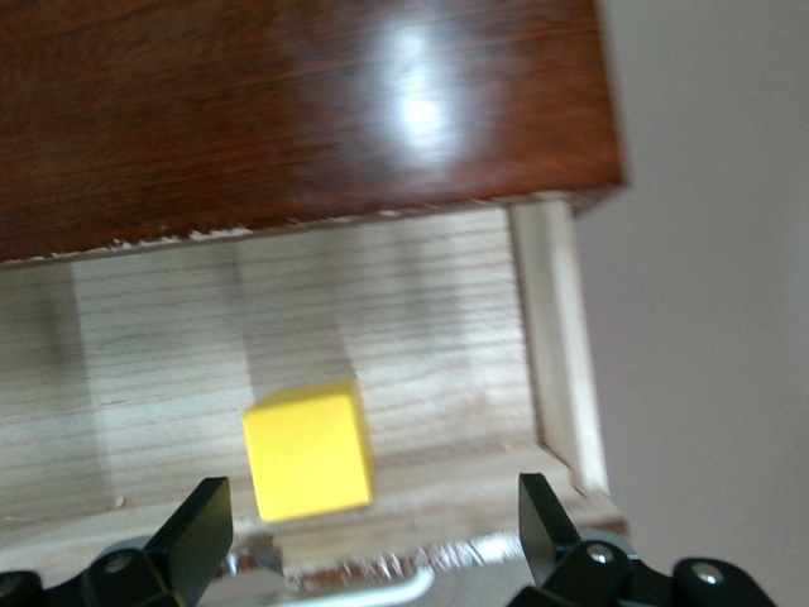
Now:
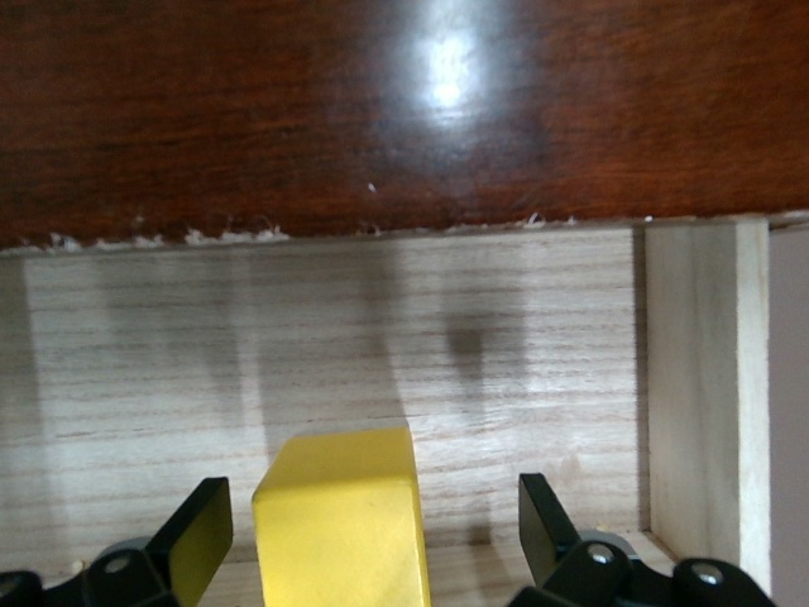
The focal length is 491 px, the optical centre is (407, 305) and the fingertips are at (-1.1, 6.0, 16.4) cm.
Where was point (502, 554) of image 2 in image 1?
[435, 471]
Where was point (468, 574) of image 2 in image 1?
[407, 482]
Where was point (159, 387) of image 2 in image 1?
[174, 363]
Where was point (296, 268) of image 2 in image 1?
[267, 269]
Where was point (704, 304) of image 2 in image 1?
[542, 266]
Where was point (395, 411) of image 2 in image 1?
[345, 367]
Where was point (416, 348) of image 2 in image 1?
[358, 320]
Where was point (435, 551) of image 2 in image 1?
[384, 472]
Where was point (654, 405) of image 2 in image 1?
[534, 348]
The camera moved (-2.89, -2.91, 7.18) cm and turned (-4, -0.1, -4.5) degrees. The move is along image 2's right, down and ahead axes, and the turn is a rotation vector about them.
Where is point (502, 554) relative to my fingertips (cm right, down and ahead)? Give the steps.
In image 1: (435, 471)
Lens distortion: small
With the camera's turn undone = (435, 471) rotated by (4, 0.1, 4.5) degrees = (424, 435)
Disparity in y = 435 − 554 = -119 px
Pixels from centre = 435 − 305 = 130 px
Depth = (focal length × move down − pixels from centre × move ahead) ÷ disparity = (491 × (-2.91) − 130 × 7.18) ÷ (-119) = (-1428.81 − 933.4) ÷ (-119) = -2362.21 ÷ (-119) = 19.9 cm
Right of the camera = (x − centre x) × depth ÷ focal length = (502 − 407) × 19.9 ÷ 491 = 3.9 cm
Down from the camera = (y − centre y) × depth ÷ focal length = (554 − 305) × 19.9 ÷ 491 = 10.1 cm
Offset = (right, down, depth) − fingertips = (3.9, 10.1, 19.9) − (-1.1, 6.0, 16.4) = (5.0, 4.1, 3.5) cm
Is that point where the fingertips would close? no
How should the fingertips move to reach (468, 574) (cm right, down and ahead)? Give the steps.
In image 1: (407, 482)
Lens distortion: small
With the camera's turn undone = (407, 482) rotated by (4, 0.1, 4.5) degrees = (396, 444)
Disparity in y = 444 − 574 = -130 px
Pixels from centre = 444 − 305 = 139 px
Depth = (focal length × move down − pixels from centre × move ahead) ÷ disparity = (491 × (-2.91) − 139 × 7.18) ÷ (-130) = (-1428.81 − 998.02) ÷ (-130) = -2426.83 ÷ (-130) = 18.7 cm
Right of the camera ≈ 2.3 cm
Down from the camera ≈ 10.4 cm
Offset = (right, down, depth) − fingertips = (2.3, 10.4, 18.7) − (-1.1, 6.0, 16.4) = (3.4, 4.4, 2.3) cm
Is that point where the fingertips would close? no
